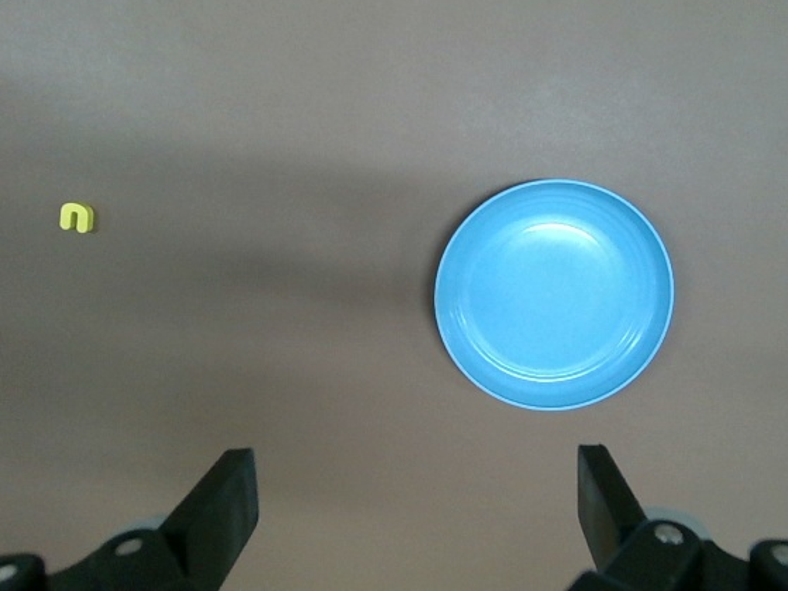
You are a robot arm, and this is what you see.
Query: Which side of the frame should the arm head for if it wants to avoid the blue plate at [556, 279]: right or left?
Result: left
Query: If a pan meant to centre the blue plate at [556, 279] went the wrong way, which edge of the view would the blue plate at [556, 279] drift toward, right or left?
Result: right
